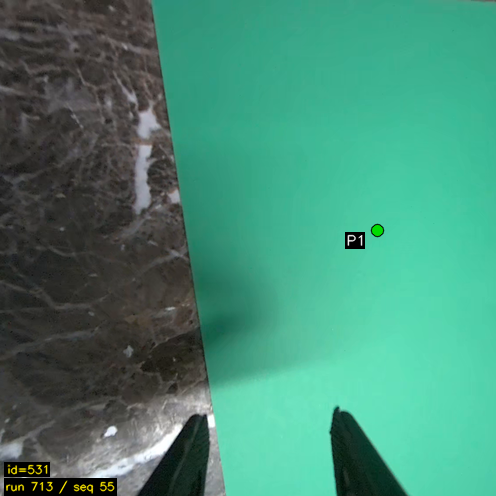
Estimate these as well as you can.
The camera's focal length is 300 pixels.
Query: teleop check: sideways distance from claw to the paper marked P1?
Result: Maybe 5.6 centimeters right.
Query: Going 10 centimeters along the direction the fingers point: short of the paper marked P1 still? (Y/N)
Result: N
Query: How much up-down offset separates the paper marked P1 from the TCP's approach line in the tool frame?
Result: The paper marked P1 is 3.3 centimeters up.
